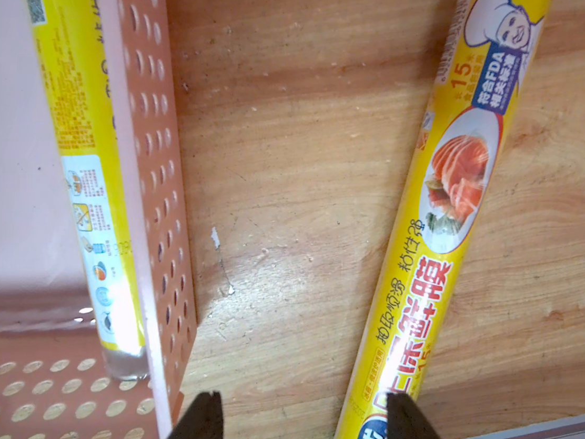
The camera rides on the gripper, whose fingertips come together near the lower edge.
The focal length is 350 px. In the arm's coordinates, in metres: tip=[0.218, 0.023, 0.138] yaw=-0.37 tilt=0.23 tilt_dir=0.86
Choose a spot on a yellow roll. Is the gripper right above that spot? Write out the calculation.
Yellow roll: pixel (446, 211)
Spot straight below the gripper: (299, 250)
Gap right in the picture ≈ 0.073 m
Gap up in the picture ≈ 0.031 m
Picture right, in the arm's axes = (cos(yaw), sin(yaw)) = (cos(-0.37), sin(-0.37)) = (0.932, -0.362)
Picture up, in the arm's axes = (-sin(yaw), cos(yaw)) = (0.362, 0.932)
Move = gap right · picture right + gap up · picture up = 0.073 · (0.932, -0.362) + 0.031 · (0.362, 0.932) = (0.079, 0.002) m
Goal = tip + move = (0.218, 0.023) + (0.079, 0.002) = (0.297, 0.025) m
Distance to move = √(0.079² + 0.002²) = 0.079 m
Lined up (within 0.02 m)? 0.079 ≥ 0.02, so no
